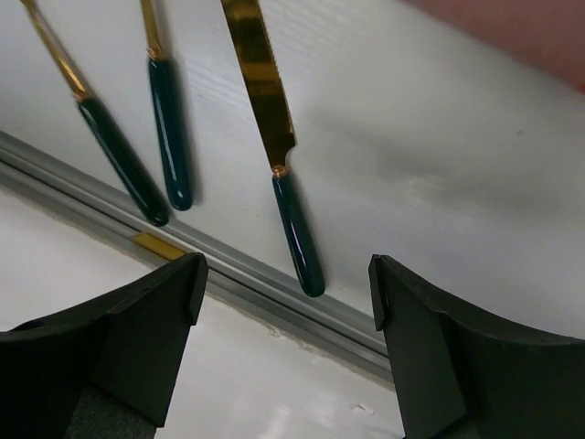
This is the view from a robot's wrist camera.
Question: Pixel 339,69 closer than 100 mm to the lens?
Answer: no

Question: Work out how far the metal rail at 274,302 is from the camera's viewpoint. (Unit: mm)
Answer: 248 mm

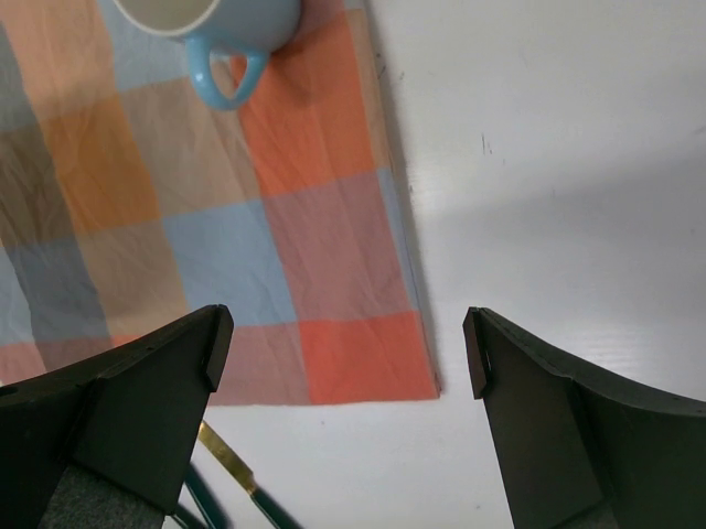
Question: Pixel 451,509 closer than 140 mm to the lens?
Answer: no

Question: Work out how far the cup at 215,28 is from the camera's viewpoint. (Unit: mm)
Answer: 226 mm

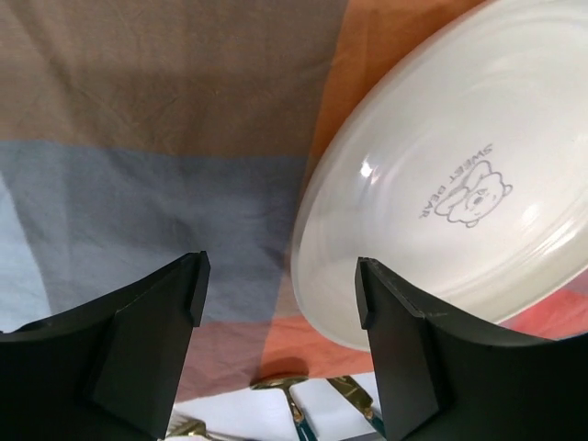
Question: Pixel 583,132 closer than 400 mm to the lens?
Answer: yes

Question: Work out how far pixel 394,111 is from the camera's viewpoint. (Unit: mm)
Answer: 132 mm

